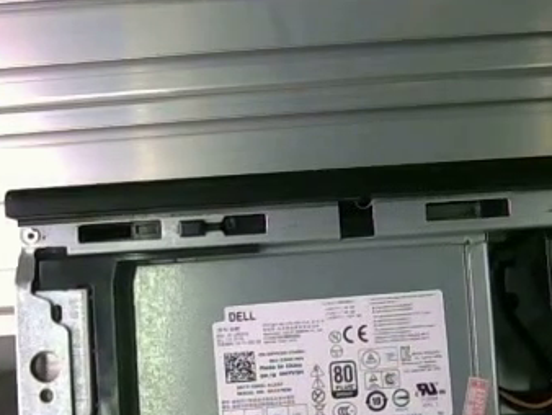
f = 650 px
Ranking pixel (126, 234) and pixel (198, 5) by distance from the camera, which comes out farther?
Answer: pixel (198, 5)
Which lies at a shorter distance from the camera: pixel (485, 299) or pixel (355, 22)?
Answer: pixel (485, 299)
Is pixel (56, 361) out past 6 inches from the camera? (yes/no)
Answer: Yes
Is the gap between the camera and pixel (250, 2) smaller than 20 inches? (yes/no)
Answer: Yes
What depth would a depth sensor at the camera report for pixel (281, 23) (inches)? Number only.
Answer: 15.7
